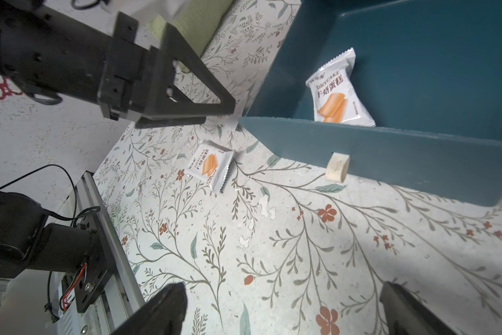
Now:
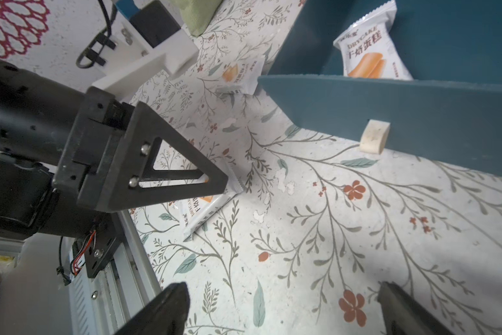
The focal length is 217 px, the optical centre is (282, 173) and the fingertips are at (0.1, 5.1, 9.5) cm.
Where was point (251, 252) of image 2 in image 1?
[238, 276]
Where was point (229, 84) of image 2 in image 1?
[216, 119]
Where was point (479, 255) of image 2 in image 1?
[429, 267]
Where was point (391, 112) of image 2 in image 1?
[351, 148]
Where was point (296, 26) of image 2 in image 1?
[273, 67]
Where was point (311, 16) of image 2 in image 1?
[287, 59]
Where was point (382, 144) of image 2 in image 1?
[343, 173]
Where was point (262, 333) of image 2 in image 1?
out of view
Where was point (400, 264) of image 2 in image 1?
[367, 279]
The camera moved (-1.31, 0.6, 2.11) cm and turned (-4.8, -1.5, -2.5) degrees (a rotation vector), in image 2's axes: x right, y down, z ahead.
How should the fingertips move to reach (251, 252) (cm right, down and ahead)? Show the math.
Same point in image 1: (238, 276)
Lens distortion: small
Without the rotation = (238, 276) rotated by (4.8, 1.5, 2.5) degrees = (241, 252)
Disparity in x = 241 − 251 = -10 px
Pixels from centre = 241 − 282 = -41 px
Depth = (focal length × move right − pixels from centre × move ahead) / disparity = (217 × (-1.31) − (-41) × 2.11) / (-10) = (-284.27 − (-86.51)) / (-10) = -197.76 / (-10) = 19.8 cm
Right of the camera ≈ -2.8 cm
Down from the camera ≈ 6.7 cm
Offset = (right, down, depth) − fingertips = (-2.8, 6.7, 19.8) − (0.1, 5.1, 9.5) = (-2.9, 1.6, 10.3) cm
Is that point where the fingertips would close? no
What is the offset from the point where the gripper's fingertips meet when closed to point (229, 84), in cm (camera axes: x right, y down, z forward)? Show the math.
Same point in image 1: (216, 119)
Lens distortion: small, but non-square pixels can throw off triangulation
Depth by eye ≈ 29.5 cm
Right of the camera ≈ -7.2 cm
Down from the camera ≈ -11.2 cm
Offset = (right, down, depth) − fingertips = (-7.2, -11.2, 29.5) − (0.1, 5.1, 9.5) = (-7.3, -16.3, 20.0) cm
Is that point where the fingertips would close? no
